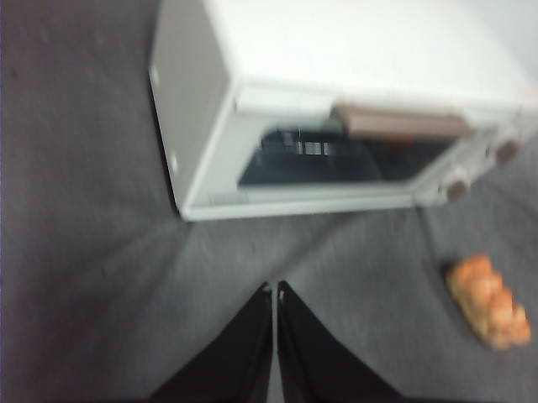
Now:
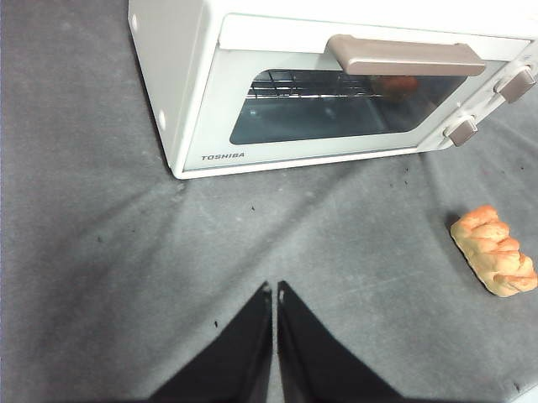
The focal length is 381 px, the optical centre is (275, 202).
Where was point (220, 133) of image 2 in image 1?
[228, 179]
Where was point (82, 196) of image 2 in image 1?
[91, 229]
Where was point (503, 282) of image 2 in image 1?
[497, 334]
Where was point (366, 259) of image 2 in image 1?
[362, 304]
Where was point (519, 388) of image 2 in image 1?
out of view
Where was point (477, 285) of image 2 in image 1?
[470, 335]
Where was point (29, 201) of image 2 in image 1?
[40, 233]
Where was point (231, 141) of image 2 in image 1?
[238, 186]
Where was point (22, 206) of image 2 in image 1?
[33, 237]
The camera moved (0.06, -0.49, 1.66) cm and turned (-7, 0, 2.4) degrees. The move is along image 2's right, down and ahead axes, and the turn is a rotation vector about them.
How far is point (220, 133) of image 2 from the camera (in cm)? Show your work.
Same point in image 1: (228, 179)
Lens distortion: small
With the camera's turn undone = (228, 179) rotated by (7, 0, -2.4) degrees = (225, 134)
Shift in x = 225 − 220 = 5 px, too small to triangulate
Depth by eye ≈ 30.6 cm
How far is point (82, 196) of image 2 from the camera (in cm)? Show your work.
Same point in image 1: (91, 229)
Lens distortion: small
With the camera's turn undone = (91, 229) rotated by (7, 0, -2.4) degrees = (92, 190)
Shift in x = 92 − 82 = 10 px
Pixels from centre = 92 − 275 = -183 px
Depth = (focal length × move right − pixels from centre × move ahead) ÷ shift = (381 × 0.06 − (-183) × 1.66) ÷ 10 = (22.86 − (-303.78)) ÷ 10 = 326.64 ÷ 10 = 32.7 cm
